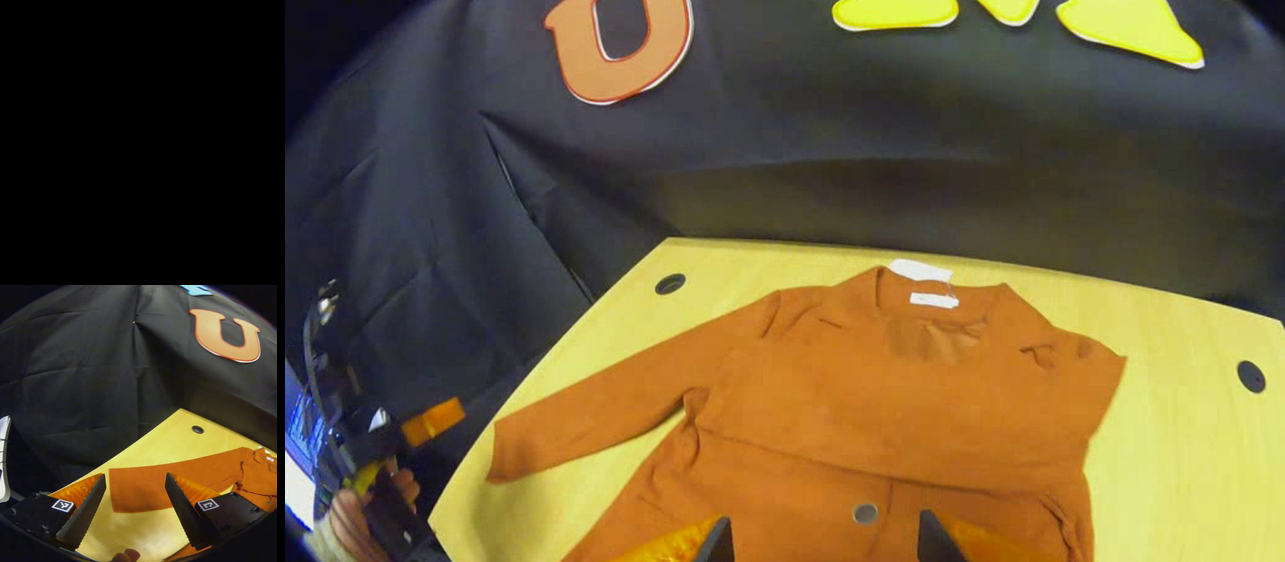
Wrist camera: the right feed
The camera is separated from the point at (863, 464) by 0.29 meters.
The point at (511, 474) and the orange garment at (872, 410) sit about 0.49 meters from each other.
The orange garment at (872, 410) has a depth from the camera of 0.33 meters.
